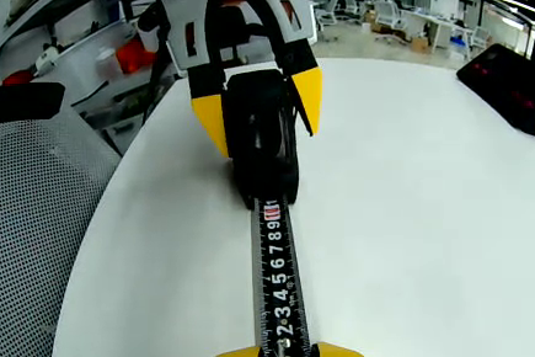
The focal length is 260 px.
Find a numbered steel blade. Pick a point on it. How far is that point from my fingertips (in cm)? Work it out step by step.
Where the fingertips would meet: pixel (295, 336), depth: about 12.5 cm
Numbered steel blade: pixel (283, 335), depth: about 11.8 cm
Forward = object depth - fingertip depth = 11.8 - 12.5 = -0.7 cm
Right of the fingertips: about -0.6 cm
Down from the fingertips: about -0.4 cm
Total distance = sqrt(forward^2 + right^2 + down^2) = sqrt((-0.7)^2 + (-0.6)^2 + (-0.4)^2) = 1.0 cm
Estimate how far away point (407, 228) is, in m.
0.172
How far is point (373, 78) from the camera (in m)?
0.367
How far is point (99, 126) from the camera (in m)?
1.141
